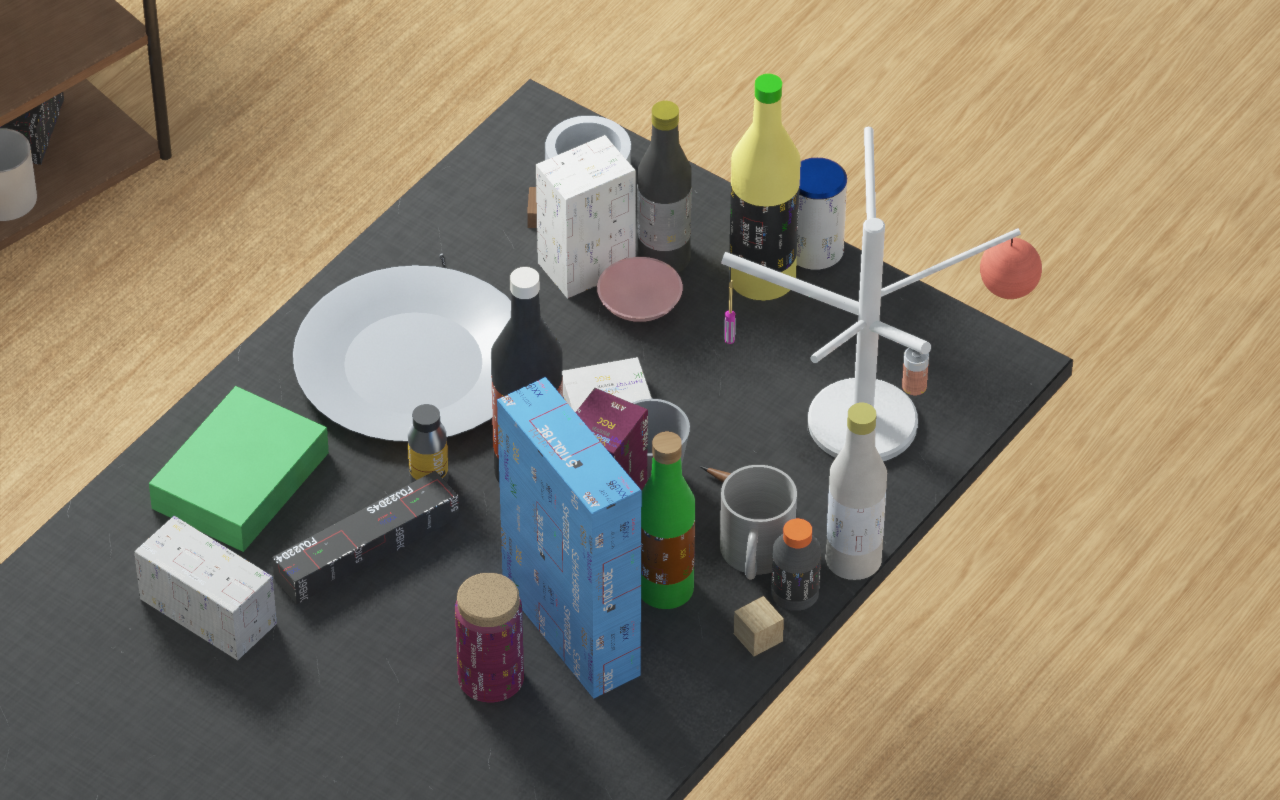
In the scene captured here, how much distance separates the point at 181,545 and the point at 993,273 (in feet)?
2.98

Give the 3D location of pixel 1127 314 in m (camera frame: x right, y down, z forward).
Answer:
(0.657, -0.115, 6.087)

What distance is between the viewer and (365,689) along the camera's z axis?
470.9 centimetres

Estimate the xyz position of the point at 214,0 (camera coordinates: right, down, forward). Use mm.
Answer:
(-612, -575, 6502)

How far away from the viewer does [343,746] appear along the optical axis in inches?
183.40

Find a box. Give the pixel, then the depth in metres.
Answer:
(239, 468), 4.859 metres

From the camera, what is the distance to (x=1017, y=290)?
4.83 m

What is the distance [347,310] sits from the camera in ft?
16.59

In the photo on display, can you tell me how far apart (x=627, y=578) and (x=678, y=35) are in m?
1.99

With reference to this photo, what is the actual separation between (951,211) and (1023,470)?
48.1 cm

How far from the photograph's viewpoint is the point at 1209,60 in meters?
6.42

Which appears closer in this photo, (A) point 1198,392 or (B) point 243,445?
(B) point 243,445

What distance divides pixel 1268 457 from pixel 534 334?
1511 mm

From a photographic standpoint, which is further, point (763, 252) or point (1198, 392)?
point (1198, 392)

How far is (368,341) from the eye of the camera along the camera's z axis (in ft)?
16.53

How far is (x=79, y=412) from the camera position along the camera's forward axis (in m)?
5.96

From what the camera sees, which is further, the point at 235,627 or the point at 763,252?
the point at 763,252

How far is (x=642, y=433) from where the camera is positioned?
470.3 centimetres
